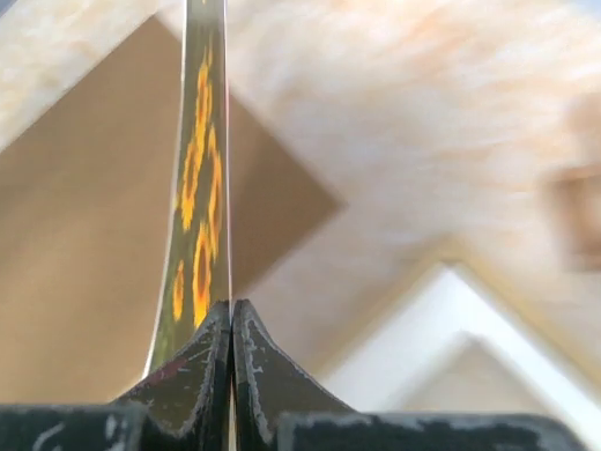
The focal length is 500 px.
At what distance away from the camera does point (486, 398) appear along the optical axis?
0.377 meters

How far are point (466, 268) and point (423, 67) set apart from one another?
0.183 meters

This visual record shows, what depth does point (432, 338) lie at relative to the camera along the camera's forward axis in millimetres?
393

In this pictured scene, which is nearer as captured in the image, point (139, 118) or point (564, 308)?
point (564, 308)

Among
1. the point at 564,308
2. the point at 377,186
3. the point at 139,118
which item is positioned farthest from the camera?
the point at 139,118

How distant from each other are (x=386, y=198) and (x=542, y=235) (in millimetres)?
121

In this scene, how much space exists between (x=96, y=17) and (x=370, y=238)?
0.383m

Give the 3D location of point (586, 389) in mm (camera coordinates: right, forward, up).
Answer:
(201, 369, -116)

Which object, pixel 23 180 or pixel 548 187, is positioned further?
pixel 23 180

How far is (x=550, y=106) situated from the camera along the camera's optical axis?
1.421 ft

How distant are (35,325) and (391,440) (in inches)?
19.22

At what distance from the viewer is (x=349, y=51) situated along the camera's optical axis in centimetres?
47.4

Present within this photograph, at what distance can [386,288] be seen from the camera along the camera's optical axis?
0.404m

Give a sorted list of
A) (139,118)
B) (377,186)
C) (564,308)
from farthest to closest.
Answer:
(139,118)
(377,186)
(564,308)

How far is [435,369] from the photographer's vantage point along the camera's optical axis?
15.26 inches

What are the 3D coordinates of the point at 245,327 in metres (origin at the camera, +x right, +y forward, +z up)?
(-0.013, 0.116, -0.024)

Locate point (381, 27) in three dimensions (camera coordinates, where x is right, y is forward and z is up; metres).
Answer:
(0.074, 0.477, 0.183)

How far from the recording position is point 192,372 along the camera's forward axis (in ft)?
0.287

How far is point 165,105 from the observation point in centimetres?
48.6

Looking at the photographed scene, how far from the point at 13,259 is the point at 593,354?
0.503 metres

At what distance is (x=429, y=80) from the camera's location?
45.5cm

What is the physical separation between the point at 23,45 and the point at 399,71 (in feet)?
1.347
